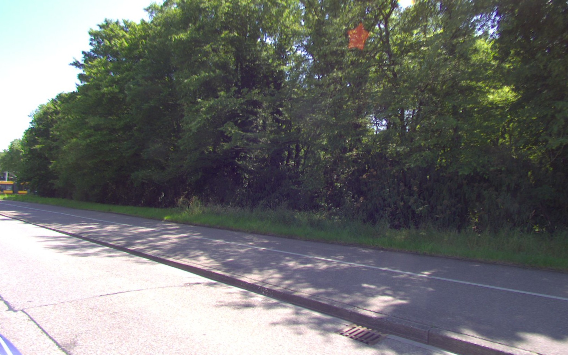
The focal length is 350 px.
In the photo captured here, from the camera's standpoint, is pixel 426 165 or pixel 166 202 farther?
pixel 166 202

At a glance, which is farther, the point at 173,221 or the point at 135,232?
the point at 173,221

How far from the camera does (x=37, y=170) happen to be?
4975cm

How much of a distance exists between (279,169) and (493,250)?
1391 centimetres

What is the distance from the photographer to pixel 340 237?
10338 millimetres

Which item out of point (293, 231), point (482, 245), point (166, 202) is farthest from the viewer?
point (166, 202)

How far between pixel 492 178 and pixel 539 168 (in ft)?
4.28

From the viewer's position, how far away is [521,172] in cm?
1015

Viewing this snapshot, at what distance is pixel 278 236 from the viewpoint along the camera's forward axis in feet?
37.1

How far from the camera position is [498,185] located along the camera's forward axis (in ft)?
33.8

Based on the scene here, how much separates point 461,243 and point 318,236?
393 centimetres

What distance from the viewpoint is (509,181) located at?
9.79 metres

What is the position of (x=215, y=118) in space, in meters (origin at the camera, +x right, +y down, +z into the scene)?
(-3.69, -3.11, 18.64)

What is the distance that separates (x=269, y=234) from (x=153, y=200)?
20238mm

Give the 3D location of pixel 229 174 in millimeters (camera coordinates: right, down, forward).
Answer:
(-3874, -208, 24502)

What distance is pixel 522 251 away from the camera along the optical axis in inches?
311

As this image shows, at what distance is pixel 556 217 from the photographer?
10.4 meters

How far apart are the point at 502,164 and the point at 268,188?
36.0 feet

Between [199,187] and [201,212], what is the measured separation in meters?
8.93

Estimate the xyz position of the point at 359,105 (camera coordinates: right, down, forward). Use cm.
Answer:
(273, -253, 1252)

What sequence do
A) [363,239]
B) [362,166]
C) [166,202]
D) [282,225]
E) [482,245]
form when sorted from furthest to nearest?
[166,202], [362,166], [282,225], [363,239], [482,245]

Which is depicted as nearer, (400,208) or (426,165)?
(400,208)

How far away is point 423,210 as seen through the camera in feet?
34.1
